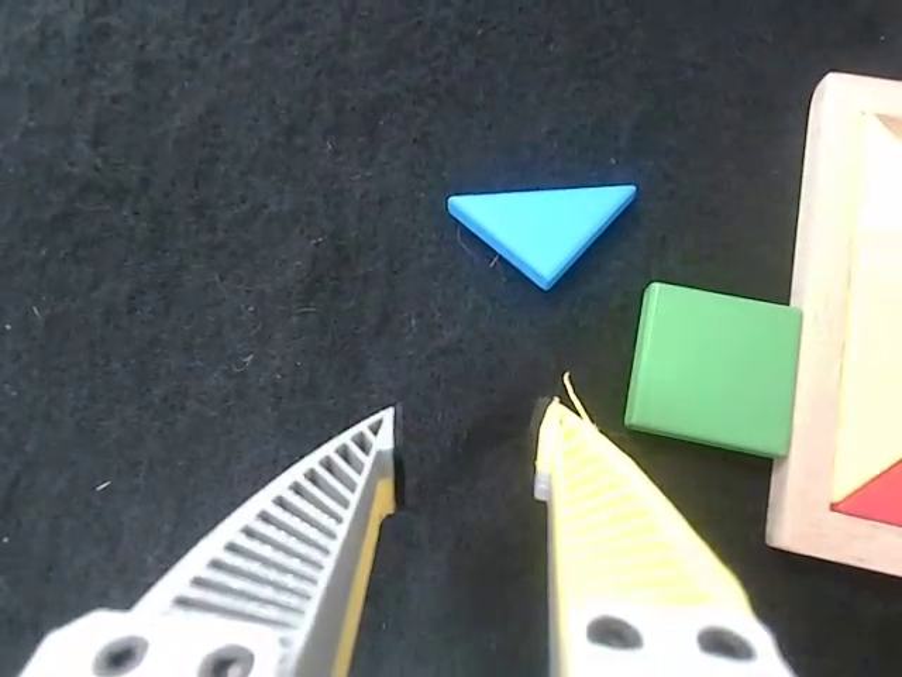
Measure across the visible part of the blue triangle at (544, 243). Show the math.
Real size ~ 2.6 cm
Edge pixels: (541, 189), (547, 289)
Size in the image = sqrt((547 - 541)**2 + (289 - 189)**2) = 100 px
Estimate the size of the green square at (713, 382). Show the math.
Real size ~ 3.5 cm
Edge pixels: (702, 444), (729, 295)
Size in the image = sqrt((729 - 702)**2 + (444 - 295)**2) = 151 px
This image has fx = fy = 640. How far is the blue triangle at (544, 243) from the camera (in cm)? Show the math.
Depth = focal length * real size / size in the image = 640 * 2.6 / 100 = 16.6 cm
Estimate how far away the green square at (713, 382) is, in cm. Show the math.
Depth = focal length * real size / size in the image = 640 * 3.5 / 151 = 14.8 cm
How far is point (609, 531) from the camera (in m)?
0.097
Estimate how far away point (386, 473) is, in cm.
12.0
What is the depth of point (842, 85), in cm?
16.4
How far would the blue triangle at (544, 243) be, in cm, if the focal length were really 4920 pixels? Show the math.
Depth = focal length * real size / size in the image = 4920 * 2.6 / 100 = 127.9 cm
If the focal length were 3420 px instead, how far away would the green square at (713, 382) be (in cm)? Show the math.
Depth = focal length * real size / size in the image = 3420 * 3.5 / 151 = 79.3 cm
